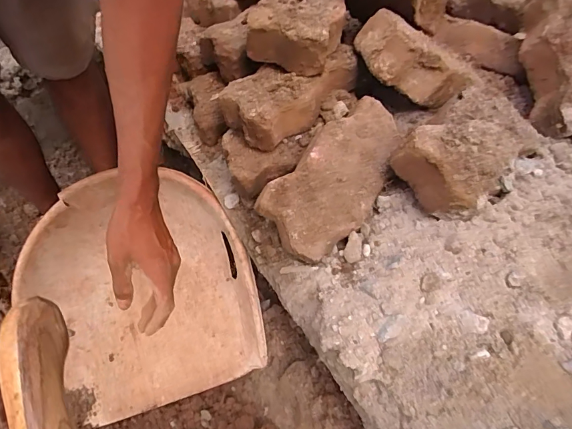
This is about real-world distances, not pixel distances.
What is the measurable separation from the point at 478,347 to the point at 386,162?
231 millimetres

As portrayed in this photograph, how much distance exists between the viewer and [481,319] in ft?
1.412

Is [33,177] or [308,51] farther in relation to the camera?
[33,177]

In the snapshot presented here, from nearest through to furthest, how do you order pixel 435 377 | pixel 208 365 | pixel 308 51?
1. pixel 435 377
2. pixel 308 51
3. pixel 208 365

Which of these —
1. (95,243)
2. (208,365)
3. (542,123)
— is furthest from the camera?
(95,243)

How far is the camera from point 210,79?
65.4cm

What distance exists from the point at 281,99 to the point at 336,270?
0.780 feet

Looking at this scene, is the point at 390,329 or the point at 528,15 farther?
the point at 528,15

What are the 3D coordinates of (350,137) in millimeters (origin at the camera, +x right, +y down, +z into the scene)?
(80, -98, 505)

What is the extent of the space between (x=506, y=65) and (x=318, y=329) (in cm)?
50.5

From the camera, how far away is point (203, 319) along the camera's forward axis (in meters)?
0.688

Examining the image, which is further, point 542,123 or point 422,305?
point 542,123

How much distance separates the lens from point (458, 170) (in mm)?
449

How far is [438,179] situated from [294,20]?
0.276m

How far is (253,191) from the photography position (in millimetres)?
557

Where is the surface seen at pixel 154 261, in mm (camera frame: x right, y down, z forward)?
(-141, 51, 405)

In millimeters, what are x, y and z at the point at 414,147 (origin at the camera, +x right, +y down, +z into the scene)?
(139, -73, 443)

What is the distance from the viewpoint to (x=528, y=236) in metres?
0.473

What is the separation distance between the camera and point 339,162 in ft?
1.650

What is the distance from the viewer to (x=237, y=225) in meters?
0.617

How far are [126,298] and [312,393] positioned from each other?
30.3 centimetres

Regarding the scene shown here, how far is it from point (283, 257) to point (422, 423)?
9.63 inches

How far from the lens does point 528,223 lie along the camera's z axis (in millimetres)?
458
